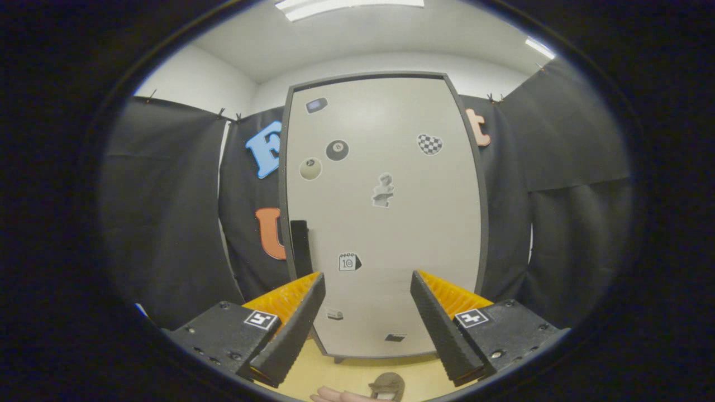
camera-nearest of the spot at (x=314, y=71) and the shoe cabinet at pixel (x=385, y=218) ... The shoe cabinet at pixel (x=385, y=218).
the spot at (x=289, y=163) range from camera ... 357 mm.
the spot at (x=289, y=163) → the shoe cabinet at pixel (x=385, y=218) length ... 239 mm.
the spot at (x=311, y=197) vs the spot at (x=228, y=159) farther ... The spot at (x=228, y=159).
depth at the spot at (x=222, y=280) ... 753 mm.
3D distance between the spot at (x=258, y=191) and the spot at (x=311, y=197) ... 812 mm.
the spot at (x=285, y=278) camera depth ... 904 mm.
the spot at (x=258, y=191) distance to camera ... 957 mm.
